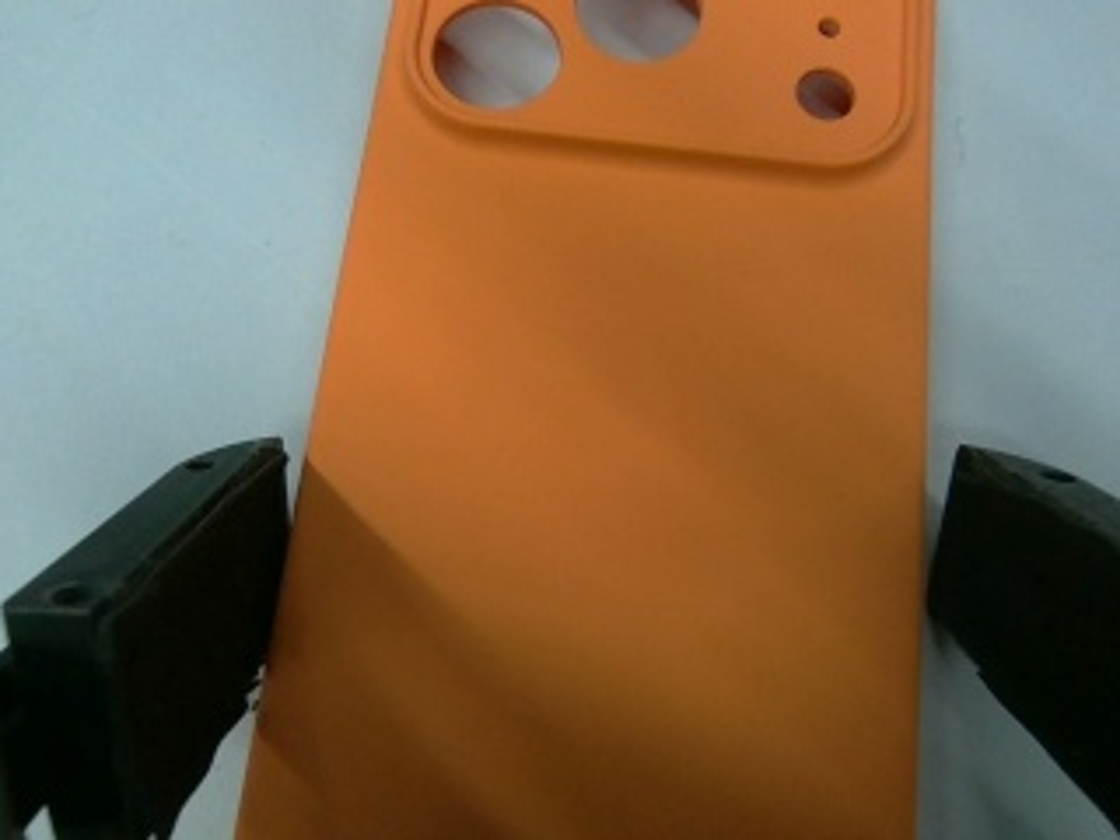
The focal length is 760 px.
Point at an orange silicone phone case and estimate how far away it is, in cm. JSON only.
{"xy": [593, 642], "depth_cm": 7.9}
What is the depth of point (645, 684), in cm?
7.9
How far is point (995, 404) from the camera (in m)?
0.10
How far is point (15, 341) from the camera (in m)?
0.11
